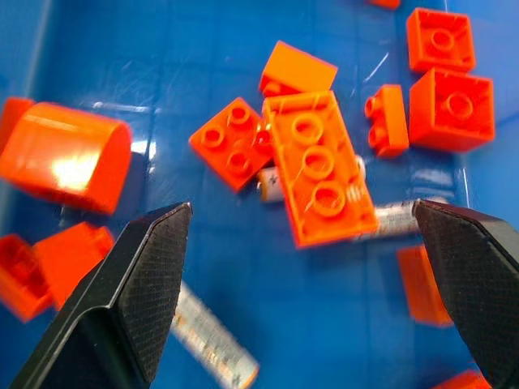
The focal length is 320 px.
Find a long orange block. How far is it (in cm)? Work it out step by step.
Position in the image: (388, 138)
Edge pixels: (381, 87), (390, 157)
Apparent size = sqrt((390 - 381)**2 + (157 - 87)**2) = 71 px
Real size ~ 3.4 cm
Depth = focal length * real size / apparent size = 320 * 3.4 / 71 = 15.3 cm
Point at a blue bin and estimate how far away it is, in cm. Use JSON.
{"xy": [319, 314], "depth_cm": 13.6}
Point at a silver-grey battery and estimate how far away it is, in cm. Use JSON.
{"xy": [195, 326], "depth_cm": 11.7}
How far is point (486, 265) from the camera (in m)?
0.071
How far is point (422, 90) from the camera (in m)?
0.152
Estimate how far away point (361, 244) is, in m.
0.144
